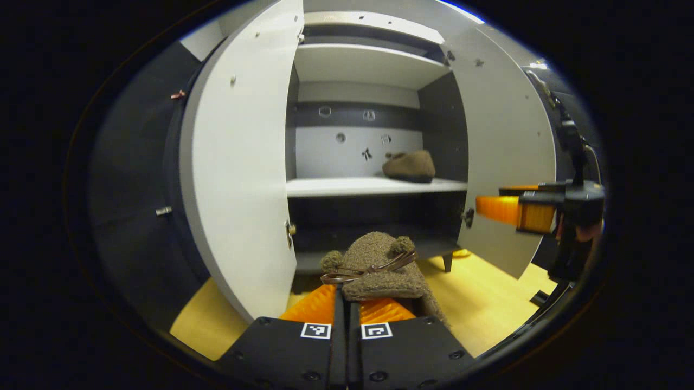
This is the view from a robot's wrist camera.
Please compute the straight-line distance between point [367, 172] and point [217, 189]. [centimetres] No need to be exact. 57 centimetres.
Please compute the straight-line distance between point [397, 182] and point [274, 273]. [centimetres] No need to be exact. 36 centimetres.
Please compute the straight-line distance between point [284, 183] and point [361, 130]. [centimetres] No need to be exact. 41 centimetres.
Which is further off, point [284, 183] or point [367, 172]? Point [367, 172].
